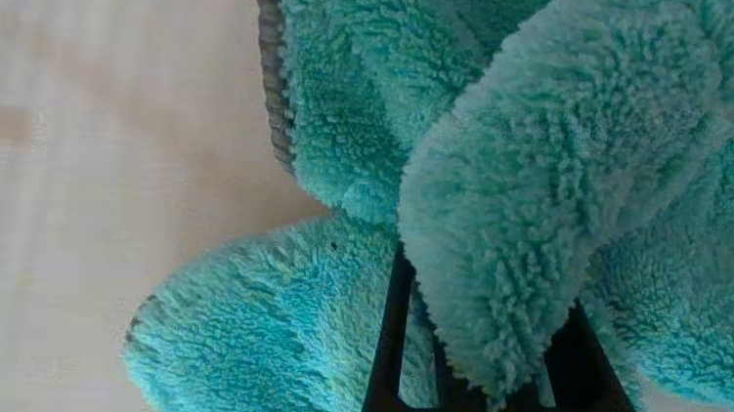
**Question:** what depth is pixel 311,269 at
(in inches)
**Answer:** 5.2 inches

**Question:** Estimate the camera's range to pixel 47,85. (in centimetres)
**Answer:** 17.9 centimetres

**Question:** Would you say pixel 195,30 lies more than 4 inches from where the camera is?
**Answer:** yes

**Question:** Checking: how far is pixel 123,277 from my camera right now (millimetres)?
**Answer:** 173 millimetres

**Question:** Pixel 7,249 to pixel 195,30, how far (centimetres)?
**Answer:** 7.8 centimetres

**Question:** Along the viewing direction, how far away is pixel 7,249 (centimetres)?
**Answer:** 17.9 centimetres

